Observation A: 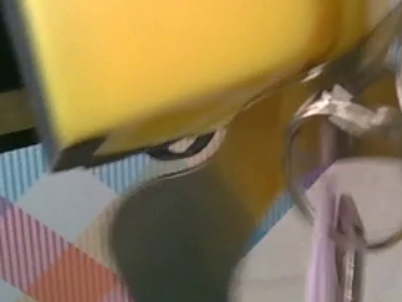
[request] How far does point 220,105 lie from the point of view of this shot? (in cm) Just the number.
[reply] 6.5
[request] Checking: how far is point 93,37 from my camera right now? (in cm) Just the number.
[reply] 6.5
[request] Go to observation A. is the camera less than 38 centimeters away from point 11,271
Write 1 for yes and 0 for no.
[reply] 0
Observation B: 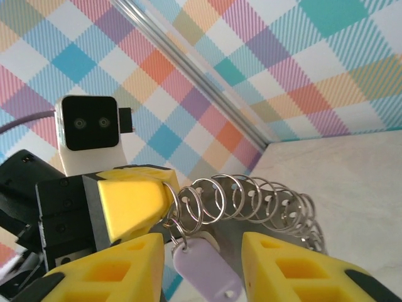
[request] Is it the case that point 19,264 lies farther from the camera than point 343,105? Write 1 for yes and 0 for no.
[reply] 0
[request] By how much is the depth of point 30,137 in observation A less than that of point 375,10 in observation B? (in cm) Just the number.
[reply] 27.1
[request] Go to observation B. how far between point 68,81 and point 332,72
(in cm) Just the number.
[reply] 68.5
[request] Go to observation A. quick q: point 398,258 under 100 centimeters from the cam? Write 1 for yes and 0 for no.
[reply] 1
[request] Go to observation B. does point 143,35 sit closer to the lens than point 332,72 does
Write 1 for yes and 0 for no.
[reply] 0
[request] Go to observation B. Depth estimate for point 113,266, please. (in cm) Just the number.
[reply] 7.1
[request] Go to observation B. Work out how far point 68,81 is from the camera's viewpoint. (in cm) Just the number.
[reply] 69.9
